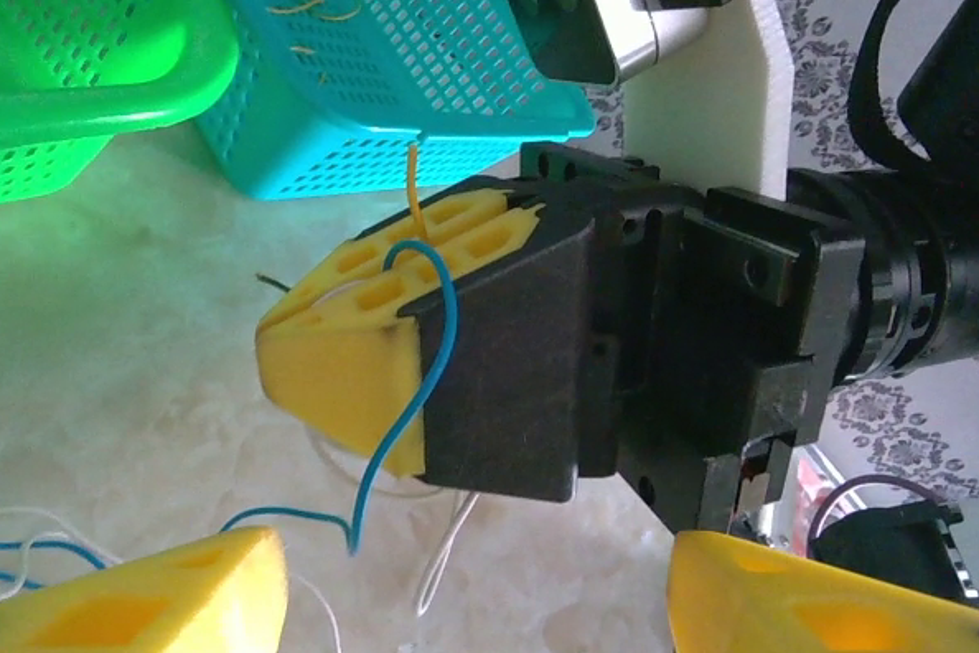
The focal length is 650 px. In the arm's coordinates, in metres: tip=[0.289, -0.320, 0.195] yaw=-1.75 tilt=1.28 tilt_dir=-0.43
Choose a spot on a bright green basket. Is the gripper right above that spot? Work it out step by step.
Bright green basket: pixel (96, 30)
Going straight down, the gripper lands: below the picture
Offset right in the picture ≈ -0.108 m
Offset up in the picture ≈ 0.231 m
Picture right, in the arm's axes = (cos(yaw), sin(yaw)) = (cos(-1.75), sin(-1.75)) = (-0.178, -0.984)
Picture up, in the arm's axes = (-sin(yaw), cos(yaw)) = (0.984, -0.178)
Move = offset right × picture right + offset up × picture up = -0.108 × (-0.178, -0.984) + 0.231 × (0.984, -0.178) = (0.247, 0.065) m
New position = tip + move = (0.289, -0.320) + (0.247, 0.065) = (0.536, -0.255) m
Length of the move = √(0.247² + 0.065²) = 0.255 m
Lined up (within 0.02 m)? 0.255 ≥ 0.02, so no
